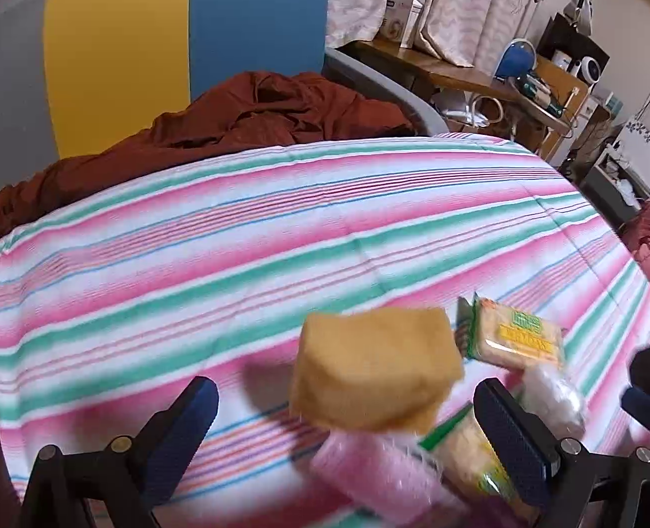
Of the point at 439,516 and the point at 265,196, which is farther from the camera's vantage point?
the point at 265,196

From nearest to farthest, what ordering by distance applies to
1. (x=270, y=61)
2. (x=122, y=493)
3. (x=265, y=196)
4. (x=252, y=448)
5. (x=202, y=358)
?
(x=122, y=493) → (x=252, y=448) → (x=202, y=358) → (x=265, y=196) → (x=270, y=61)

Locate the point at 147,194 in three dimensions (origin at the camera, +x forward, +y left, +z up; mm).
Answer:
(261, 174, 71)

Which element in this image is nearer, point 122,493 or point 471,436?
point 122,493

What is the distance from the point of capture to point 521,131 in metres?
1.46

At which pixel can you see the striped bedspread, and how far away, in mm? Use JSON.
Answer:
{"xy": [297, 238], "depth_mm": 253}

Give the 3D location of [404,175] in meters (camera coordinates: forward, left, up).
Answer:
(0.342, -0.092, 0.105)

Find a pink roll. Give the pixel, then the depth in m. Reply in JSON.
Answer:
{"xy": [387, 474], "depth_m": 0.124}

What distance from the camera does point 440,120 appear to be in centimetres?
54.3

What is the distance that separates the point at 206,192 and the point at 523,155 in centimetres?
57.8

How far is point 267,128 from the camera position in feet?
1.39

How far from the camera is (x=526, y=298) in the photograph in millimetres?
254

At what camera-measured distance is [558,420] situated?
0.15m

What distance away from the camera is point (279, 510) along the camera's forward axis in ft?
0.41

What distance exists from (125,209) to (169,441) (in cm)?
25.1

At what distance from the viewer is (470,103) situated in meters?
0.84

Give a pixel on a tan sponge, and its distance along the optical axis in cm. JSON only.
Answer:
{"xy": [376, 368], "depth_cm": 11.0}

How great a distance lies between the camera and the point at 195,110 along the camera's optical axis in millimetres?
387

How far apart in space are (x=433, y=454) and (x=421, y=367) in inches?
3.22

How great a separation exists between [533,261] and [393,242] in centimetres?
17.7
